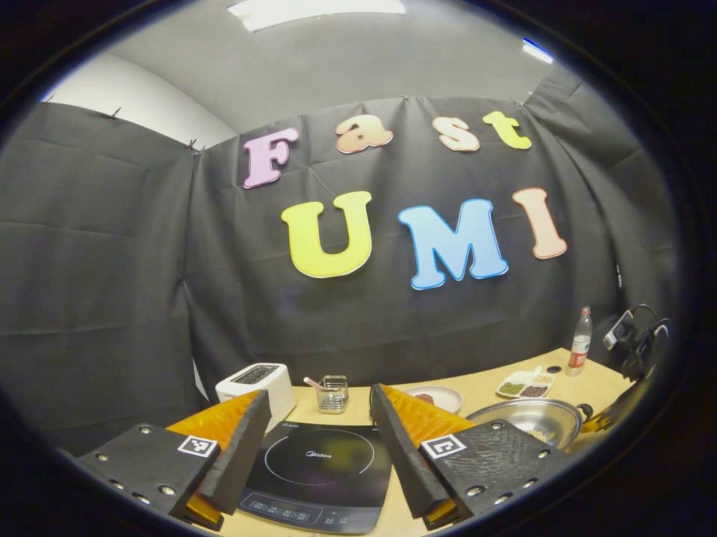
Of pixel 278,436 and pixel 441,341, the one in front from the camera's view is pixel 278,436.
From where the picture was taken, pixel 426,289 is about 799mm away.
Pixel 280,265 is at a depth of 864mm.
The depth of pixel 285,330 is 836mm.
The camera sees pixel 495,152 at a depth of 815mm.
